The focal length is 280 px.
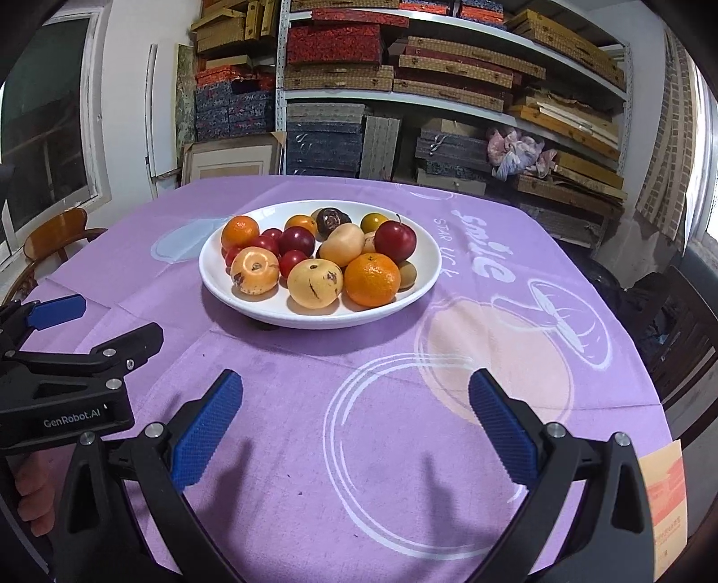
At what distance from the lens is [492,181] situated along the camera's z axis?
115.8cm

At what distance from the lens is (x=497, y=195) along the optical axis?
3.895 feet

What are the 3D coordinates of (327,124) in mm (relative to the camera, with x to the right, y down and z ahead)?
(-133, -844, 1171)

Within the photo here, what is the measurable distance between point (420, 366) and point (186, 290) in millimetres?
250

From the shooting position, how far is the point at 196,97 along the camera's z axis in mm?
1139

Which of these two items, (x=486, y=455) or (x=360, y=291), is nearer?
(x=486, y=455)

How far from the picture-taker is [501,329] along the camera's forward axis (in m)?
0.242

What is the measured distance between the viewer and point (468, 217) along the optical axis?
494 millimetres

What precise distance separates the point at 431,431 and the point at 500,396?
9.4 cm

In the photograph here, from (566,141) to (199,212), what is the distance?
155.8 cm

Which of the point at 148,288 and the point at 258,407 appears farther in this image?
the point at 148,288

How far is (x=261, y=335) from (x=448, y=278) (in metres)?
0.213

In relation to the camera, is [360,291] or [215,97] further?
[215,97]

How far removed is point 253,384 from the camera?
18.2 centimetres

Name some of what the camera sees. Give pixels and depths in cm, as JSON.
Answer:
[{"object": "plate", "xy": [216, 287], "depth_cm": 21.4}]

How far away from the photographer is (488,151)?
105.8 cm

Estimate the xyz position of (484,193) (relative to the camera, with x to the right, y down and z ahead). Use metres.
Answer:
(0.648, -0.507, 1.200)

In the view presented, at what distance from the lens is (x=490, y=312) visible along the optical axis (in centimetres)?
26.3
